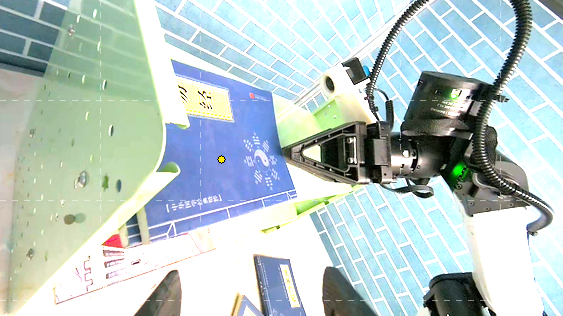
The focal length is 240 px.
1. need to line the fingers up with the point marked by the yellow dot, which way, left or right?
Left.
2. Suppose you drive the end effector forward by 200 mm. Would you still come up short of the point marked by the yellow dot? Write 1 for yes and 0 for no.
0
